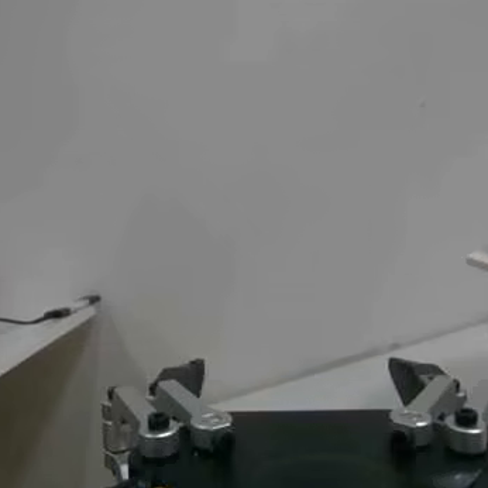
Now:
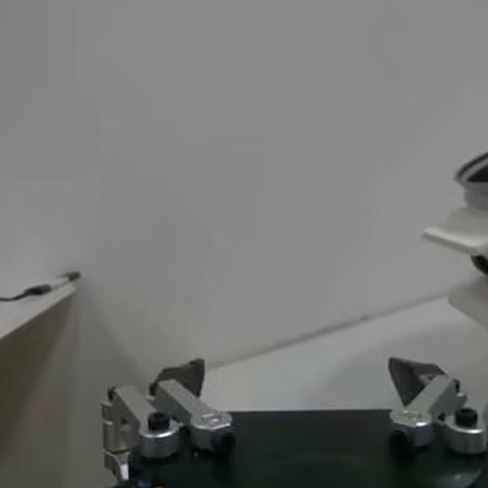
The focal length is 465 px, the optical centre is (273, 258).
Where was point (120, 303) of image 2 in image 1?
[140, 328]
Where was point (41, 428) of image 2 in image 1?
[57, 455]
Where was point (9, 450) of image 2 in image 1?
[24, 478]
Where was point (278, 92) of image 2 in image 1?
[303, 113]
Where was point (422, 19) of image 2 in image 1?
[452, 37]
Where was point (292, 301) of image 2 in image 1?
[317, 327]
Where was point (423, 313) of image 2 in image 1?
[456, 342]
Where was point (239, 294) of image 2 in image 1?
[261, 319]
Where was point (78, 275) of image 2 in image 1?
[98, 299]
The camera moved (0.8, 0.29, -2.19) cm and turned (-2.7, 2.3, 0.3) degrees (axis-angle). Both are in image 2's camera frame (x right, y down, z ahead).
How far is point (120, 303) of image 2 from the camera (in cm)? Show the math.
In image 1: (140, 328)
Lens distortion: small
Corrected for the turn = (140, 328) rotated by (2.7, -2.3, -0.3) degrees = (121, 307)
Shift in y = 307 - 303 = 4 px, too small to triangulate
Estimated depth ≈ 73.6 cm
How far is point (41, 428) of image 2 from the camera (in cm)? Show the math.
In image 1: (57, 455)
Lens distortion: small
Corrected for the turn = (57, 455) rotated by (2.7, -2.3, -0.3) degrees = (39, 434)
Shift in y = 434 - 428 = 6 px, too small to triangulate
Estimated depth ≈ 79.6 cm
